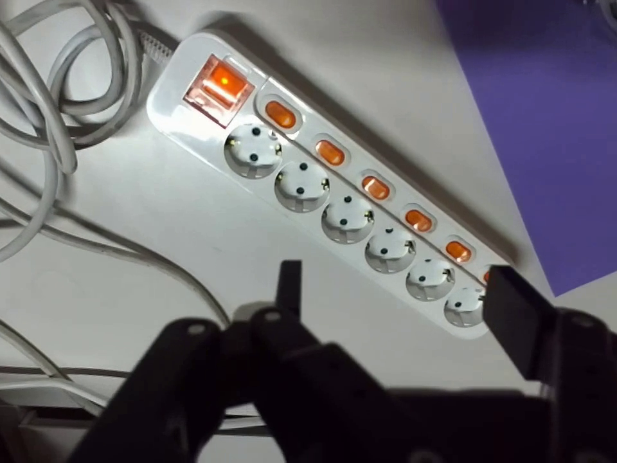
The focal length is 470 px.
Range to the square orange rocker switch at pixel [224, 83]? Looks like 30.0 centimetres.
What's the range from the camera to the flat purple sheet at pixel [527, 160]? 36.2 centimetres, roughly.
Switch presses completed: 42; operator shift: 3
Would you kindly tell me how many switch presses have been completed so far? So far, 42 switch presses have been completed.
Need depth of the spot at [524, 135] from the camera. It's roughly 35.4 centimetres from the lens.
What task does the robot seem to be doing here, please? Possibly operating a power strip
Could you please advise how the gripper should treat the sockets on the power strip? Keep the fingertips out of the socket holes
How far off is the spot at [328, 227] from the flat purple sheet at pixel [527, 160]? They're about 16.2 centimetres apart.
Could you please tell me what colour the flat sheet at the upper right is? Purple
